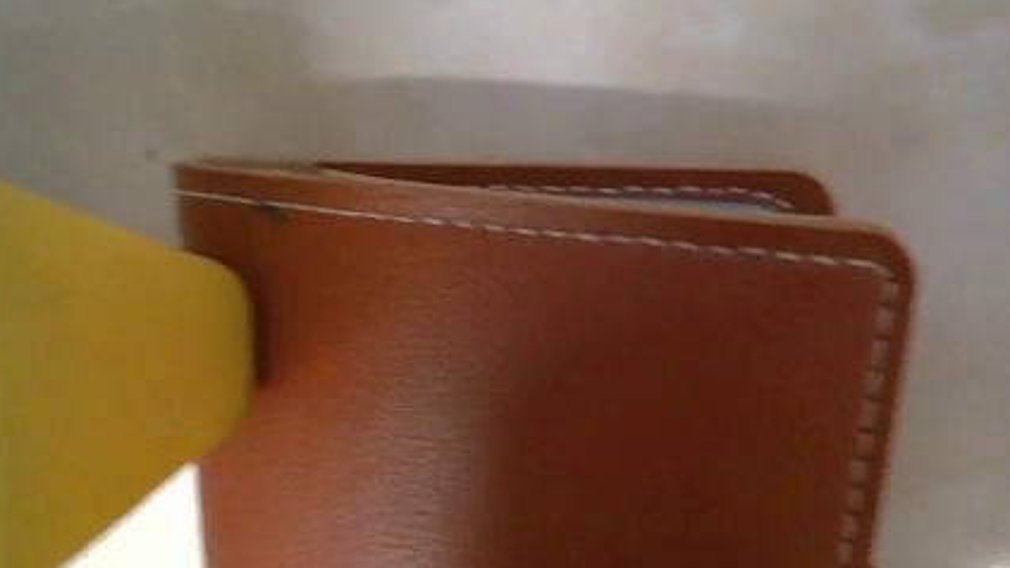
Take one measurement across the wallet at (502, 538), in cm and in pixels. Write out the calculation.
Actual size ≈ 7.4 cm
Edge pixels: (205, 534), (873, 545)
Apparent size = √((873 - 205)² + (545 - 534)²) = 668 px
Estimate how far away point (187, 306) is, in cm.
8.6
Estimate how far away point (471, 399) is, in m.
0.090
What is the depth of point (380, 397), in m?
0.092
